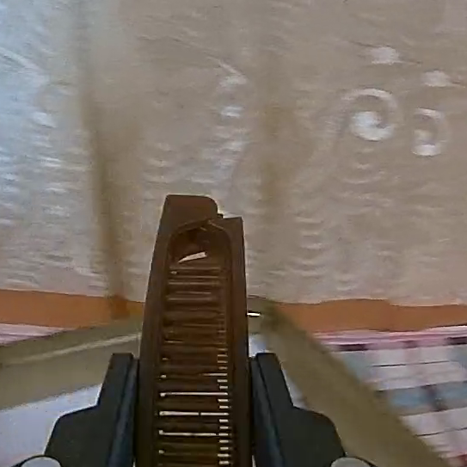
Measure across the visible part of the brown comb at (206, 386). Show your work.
Physical span ≈ 2.3 cm
Edge pixels: (139, 388), (248, 385)
Apparent span = √((248 − 139)² + (388 − 385)²) = 109 px
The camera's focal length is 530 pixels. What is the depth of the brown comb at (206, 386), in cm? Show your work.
Distance = focal length × physical span ÷ apparent span = 530 × 2.3 ÷ 109 = 11.2 cm
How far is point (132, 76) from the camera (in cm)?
28.4
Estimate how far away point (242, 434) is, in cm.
10.2
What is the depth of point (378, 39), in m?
0.260
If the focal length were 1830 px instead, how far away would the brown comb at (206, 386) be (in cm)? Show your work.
Distance = focal length × physical span ÷ apparent span = 1830 × 2.3 ÷ 109 = 38.6 cm
